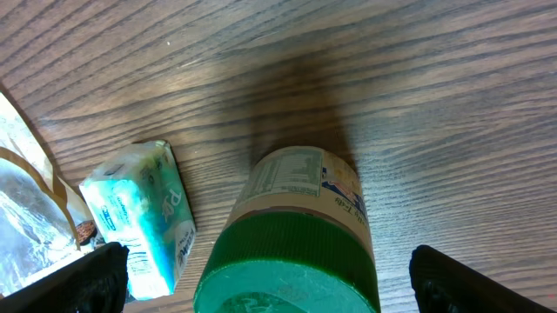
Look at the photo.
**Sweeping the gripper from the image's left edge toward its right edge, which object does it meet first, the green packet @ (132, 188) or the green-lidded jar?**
the green packet

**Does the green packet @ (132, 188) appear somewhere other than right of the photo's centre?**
yes

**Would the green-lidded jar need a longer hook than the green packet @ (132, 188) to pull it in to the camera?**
no

